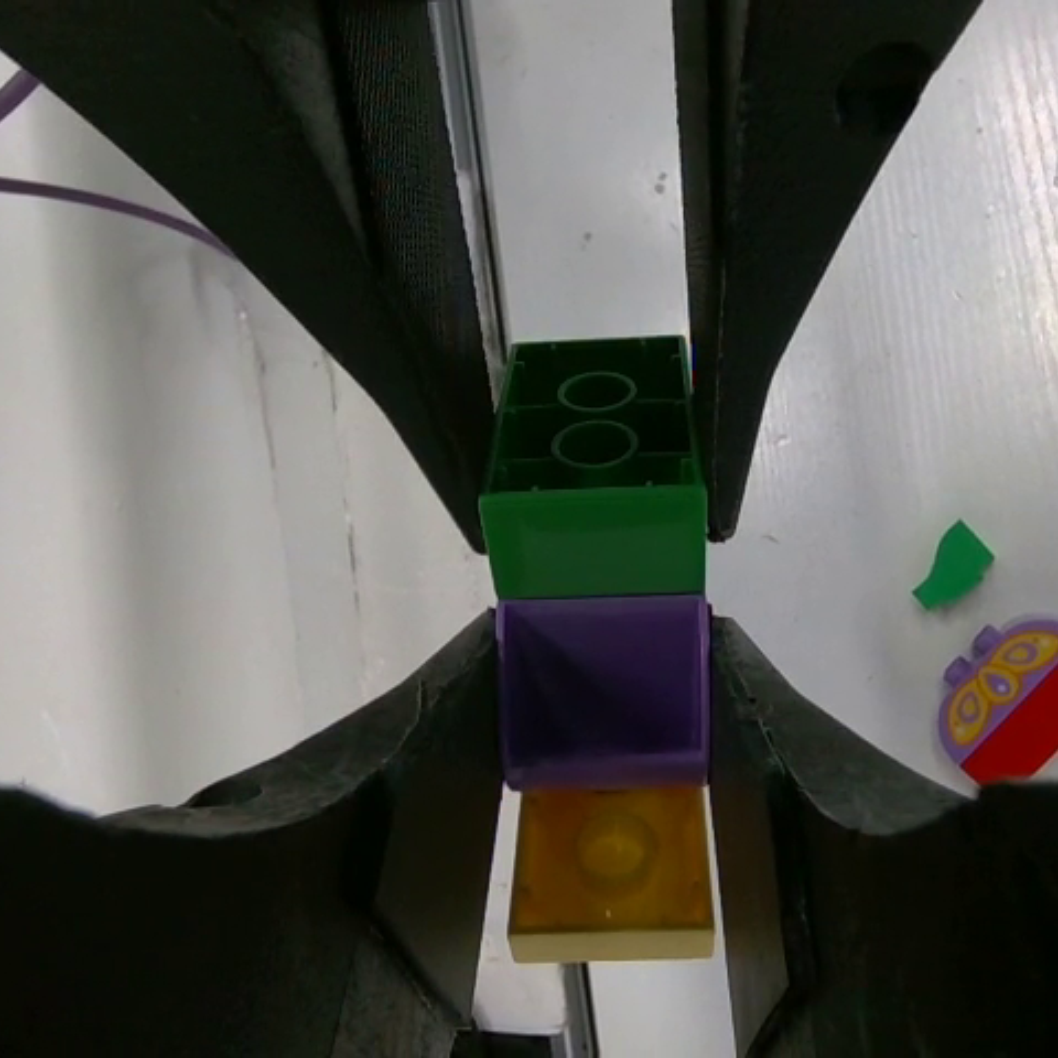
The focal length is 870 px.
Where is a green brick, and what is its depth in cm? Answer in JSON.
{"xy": [594, 490], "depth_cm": 12.1}
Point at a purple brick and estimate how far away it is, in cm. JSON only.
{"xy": [605, 677], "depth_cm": 13.2}
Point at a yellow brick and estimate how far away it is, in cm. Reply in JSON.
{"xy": [613, 860], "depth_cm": 13.9}
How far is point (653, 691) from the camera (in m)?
0.132
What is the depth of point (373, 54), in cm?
8.3
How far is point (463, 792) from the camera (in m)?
0.106
